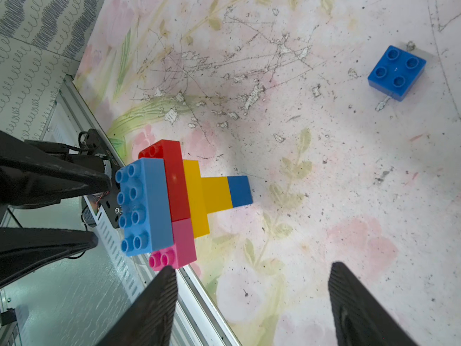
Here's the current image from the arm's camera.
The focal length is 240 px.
Check whether the width of the loose blue brick is under 2 inches. (yes/no)
Yes
Which is closer to where the photo was taken from, the counter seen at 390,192 or the red block?
red block
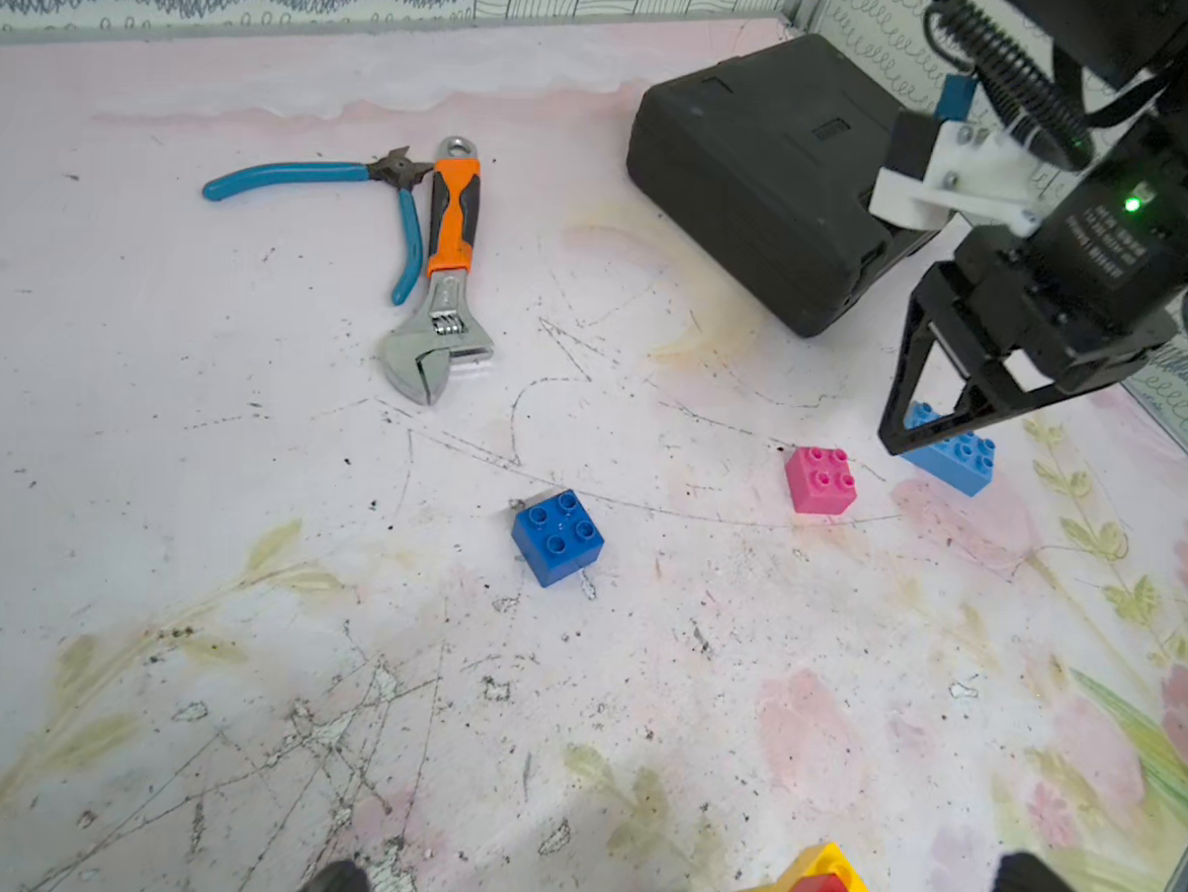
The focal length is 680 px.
Which is closer to where the photo was taken from, the orange-handled wrench or the dark blue square brick seen at 558,537?
dark blue square brick
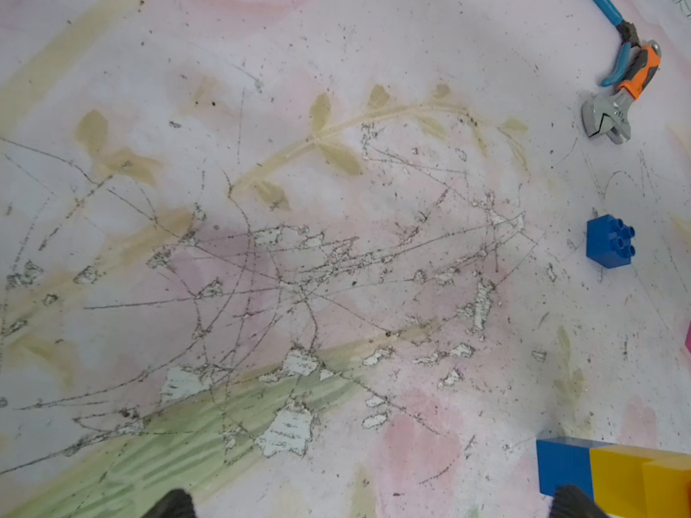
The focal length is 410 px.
Which is closer to where the photo was taken from, the blue square brick or the floral mat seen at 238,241?
floral mat
